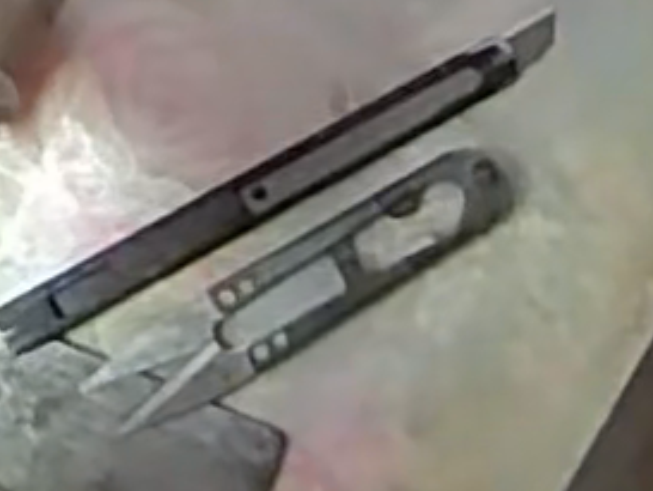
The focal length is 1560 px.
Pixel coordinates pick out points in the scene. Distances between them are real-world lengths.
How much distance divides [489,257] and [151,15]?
9.2 cm

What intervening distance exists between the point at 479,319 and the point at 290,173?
0.055 m

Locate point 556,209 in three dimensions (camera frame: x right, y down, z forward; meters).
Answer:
(0.052, -0.008, 0.353)

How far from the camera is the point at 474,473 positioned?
14.14 inches

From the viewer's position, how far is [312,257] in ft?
1.142

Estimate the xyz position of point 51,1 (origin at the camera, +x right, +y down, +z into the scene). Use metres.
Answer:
(-0.060, -0.053, 0.341)

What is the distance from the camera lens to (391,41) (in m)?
0.346

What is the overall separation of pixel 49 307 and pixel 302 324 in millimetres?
57

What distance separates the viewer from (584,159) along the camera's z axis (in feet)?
1.153

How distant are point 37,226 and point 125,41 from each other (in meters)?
0.046

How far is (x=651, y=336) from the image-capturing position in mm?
356

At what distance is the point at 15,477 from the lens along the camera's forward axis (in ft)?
1.162

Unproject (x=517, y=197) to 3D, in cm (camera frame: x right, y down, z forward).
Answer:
(4.3, -1.1, 35.3)

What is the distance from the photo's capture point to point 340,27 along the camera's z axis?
1.136 feet

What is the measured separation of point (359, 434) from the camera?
356 millimetres

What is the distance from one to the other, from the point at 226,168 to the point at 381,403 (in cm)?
6.4

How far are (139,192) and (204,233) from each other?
1.8 cm

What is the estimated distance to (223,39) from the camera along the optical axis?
34.5cm
